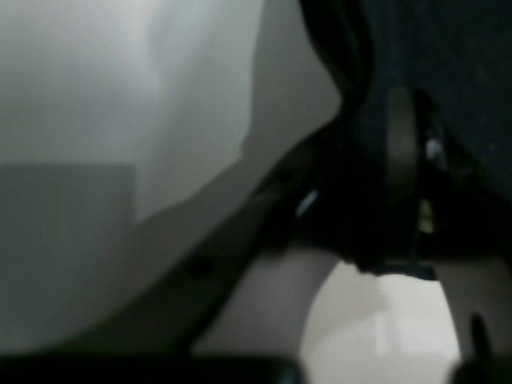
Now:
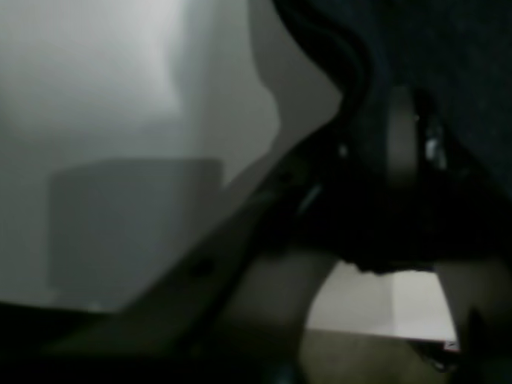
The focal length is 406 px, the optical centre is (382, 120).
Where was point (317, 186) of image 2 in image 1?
on the gripper
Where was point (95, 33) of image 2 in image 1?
hidden
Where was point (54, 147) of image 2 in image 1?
out of view
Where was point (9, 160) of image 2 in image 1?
out of view
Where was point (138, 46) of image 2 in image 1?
hidden
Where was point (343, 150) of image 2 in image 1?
on the gripper
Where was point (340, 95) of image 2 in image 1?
on the gripper
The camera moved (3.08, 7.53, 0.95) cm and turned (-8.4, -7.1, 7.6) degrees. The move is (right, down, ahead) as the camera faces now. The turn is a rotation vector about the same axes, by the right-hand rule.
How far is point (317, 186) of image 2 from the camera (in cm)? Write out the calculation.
Match in image 1: it moves with the camera, so can't triangulate
Estimated depth ~ 8.3 cm
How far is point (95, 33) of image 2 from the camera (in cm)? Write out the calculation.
Match in image 1: hidden, so can't triangulate
Estimated depth ~ 11.8 cm
